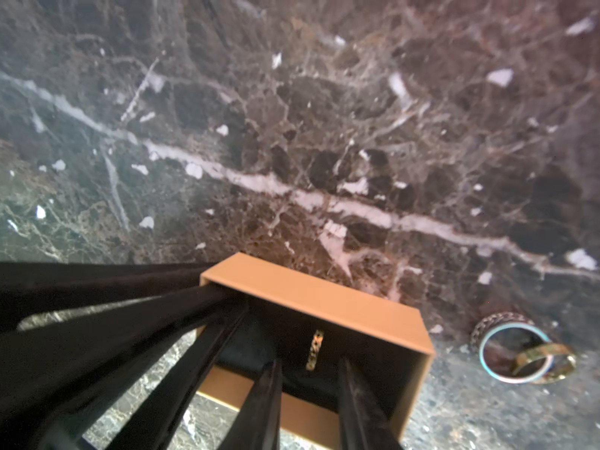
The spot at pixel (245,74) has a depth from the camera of 96 millimetres.
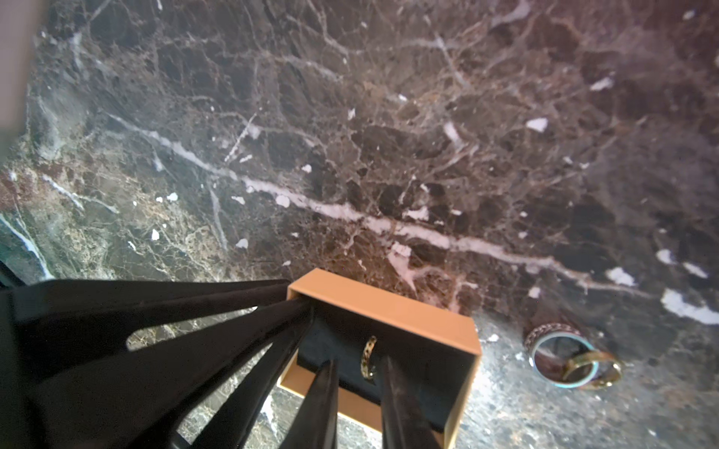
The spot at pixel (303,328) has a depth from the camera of 108 millimetres.
